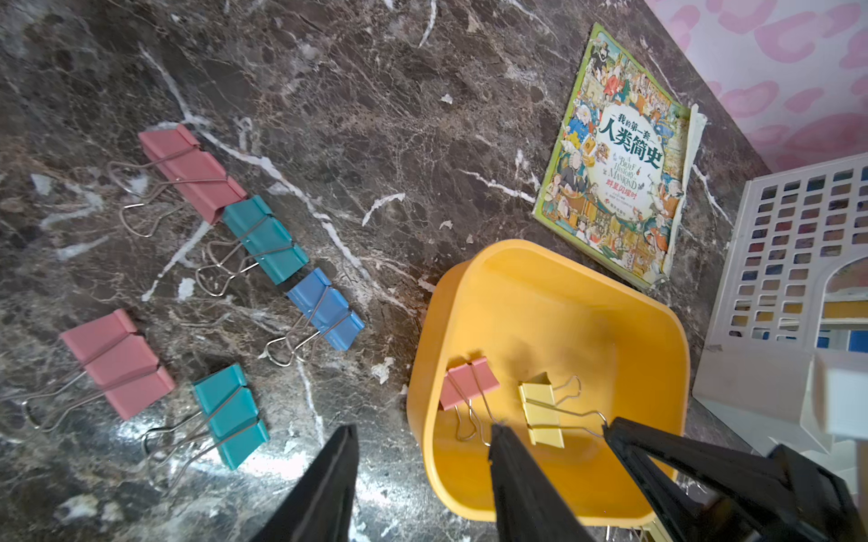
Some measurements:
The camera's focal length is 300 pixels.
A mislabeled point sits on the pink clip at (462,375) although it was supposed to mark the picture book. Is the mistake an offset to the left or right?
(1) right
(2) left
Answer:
(2) left
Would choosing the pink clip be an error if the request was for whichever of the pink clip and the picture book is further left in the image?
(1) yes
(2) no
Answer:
(2) no
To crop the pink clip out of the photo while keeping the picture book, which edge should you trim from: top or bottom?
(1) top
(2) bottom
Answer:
(2) bottom
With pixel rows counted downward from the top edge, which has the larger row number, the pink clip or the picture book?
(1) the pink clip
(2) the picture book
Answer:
(1) the pink clip
